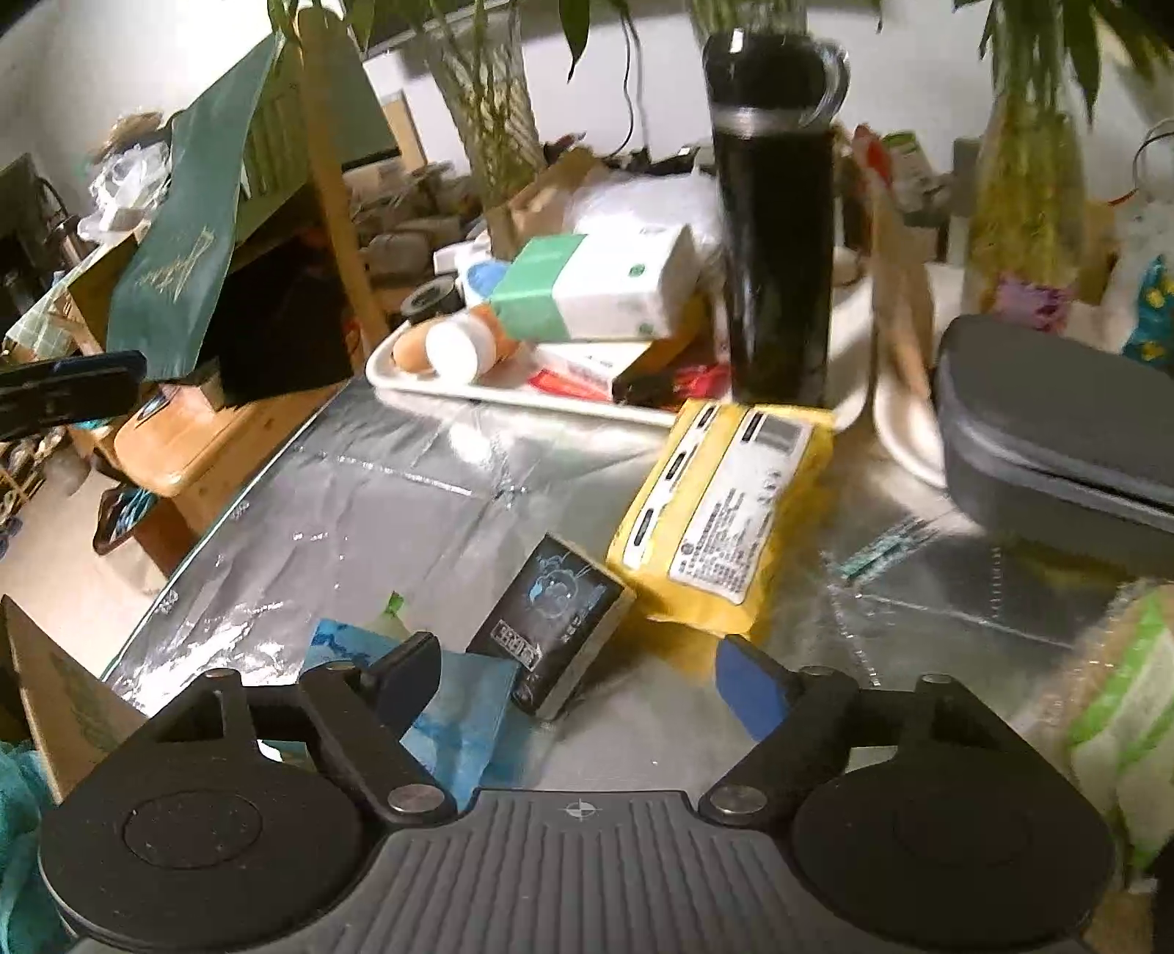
Question: Is it accurate to tell a viewer of this photo that the yellow soft pack seen at (x=727, y=514) sits on the right side of the blue soft pack seen at (x=463, y=705)?
a) no
b) yes
Answer: b

Question: If this photo were turned upside down, which would then appear higher in it: the dark packet seen at (x=555, y=621) or the green-and-white tissue pack seen at (x=595, y=283)?
a) the green-and-white tissue pack
b) the dark packet
Answer: b

